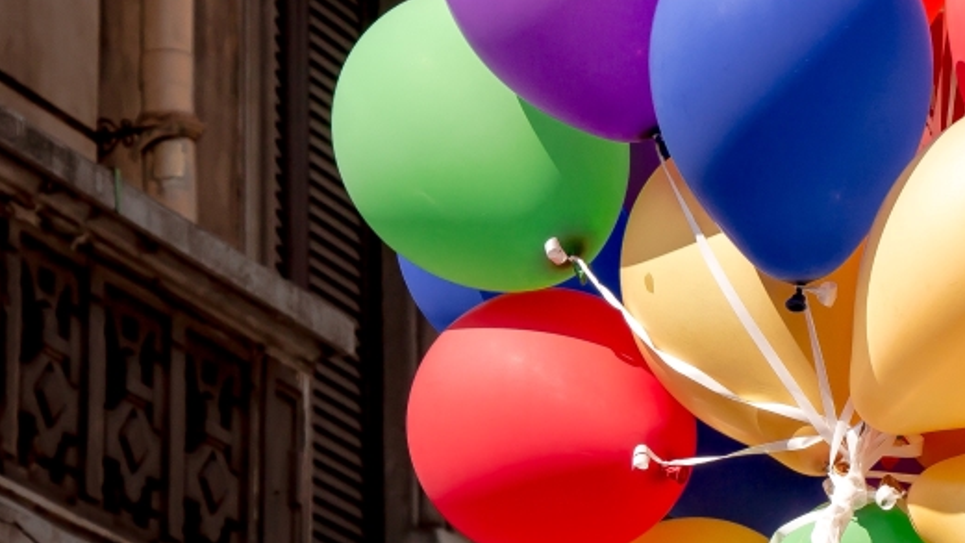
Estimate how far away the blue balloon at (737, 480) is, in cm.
668.8
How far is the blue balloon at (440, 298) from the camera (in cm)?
695.3
